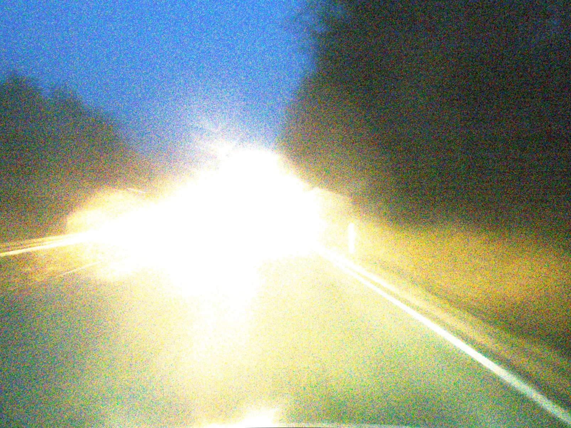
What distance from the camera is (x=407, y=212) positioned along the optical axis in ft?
75.7

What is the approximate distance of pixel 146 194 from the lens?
31.2 m

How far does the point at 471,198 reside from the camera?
18204mm

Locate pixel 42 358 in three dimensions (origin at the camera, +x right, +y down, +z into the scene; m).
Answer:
(-2.50, 1.42, 5.95)

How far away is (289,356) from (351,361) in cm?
77

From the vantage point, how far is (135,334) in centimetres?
719

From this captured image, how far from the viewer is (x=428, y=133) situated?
2131cm

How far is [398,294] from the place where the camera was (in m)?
10.3

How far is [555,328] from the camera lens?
24.8ft

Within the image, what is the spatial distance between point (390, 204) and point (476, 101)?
1013 cm

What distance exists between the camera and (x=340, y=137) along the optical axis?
38298 mm

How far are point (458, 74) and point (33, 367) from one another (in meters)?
18.7

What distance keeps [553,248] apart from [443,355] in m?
5.56

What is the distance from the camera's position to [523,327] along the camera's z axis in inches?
294

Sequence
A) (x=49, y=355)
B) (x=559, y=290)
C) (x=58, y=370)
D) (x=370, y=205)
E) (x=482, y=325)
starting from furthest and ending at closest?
(x=370, y=205)
(x=559, y=290)
(x=482, y=325)
(x=49, y=355)
(x=58, y=370)

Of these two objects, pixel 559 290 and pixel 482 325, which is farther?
pixel 559 290

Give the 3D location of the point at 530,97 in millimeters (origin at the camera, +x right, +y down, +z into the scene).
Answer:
(5850, -2648, 13678)

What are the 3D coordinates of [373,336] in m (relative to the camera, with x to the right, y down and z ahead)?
(1.10, 1.45, 7.19)

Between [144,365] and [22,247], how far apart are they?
871cm

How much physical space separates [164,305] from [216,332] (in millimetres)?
2342

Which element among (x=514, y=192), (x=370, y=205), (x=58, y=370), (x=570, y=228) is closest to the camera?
(x=58, y=370)

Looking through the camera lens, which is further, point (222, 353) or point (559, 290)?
point (559, 290)

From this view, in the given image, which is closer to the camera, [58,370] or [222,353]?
[58,370]
